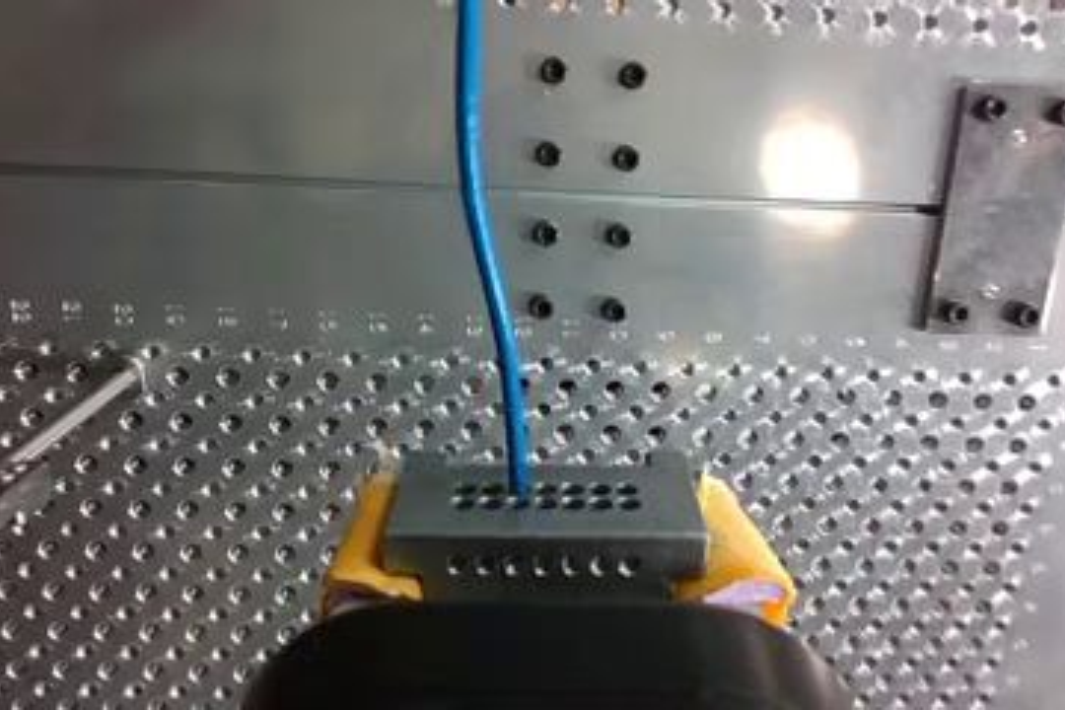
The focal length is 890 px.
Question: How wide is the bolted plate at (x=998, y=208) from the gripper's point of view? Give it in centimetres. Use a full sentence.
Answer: Side to side, the width of the bolted plate at (x=998, y=208) is about 5.1 cm.

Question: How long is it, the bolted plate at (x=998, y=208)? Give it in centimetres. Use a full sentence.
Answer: The longest measurement of the bolted plate at (x=998, y=208) is around 9.9 cm.

